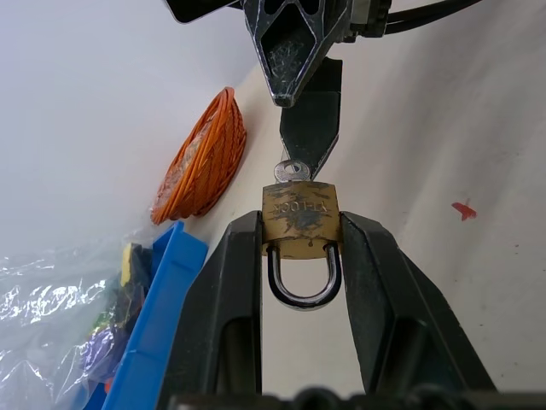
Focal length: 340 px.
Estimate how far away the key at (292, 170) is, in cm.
12.0
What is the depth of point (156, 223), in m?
0.552
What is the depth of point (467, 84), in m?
0.202
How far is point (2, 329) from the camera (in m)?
0.438
